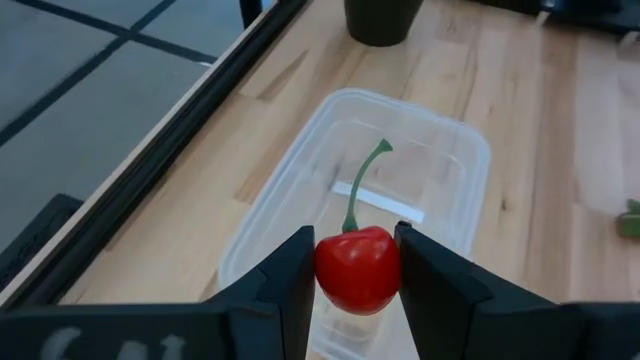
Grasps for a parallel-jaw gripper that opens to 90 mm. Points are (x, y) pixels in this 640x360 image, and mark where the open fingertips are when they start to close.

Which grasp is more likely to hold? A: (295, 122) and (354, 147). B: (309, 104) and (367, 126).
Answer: A

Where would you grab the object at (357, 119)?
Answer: [[424, 240], [472, 260]]

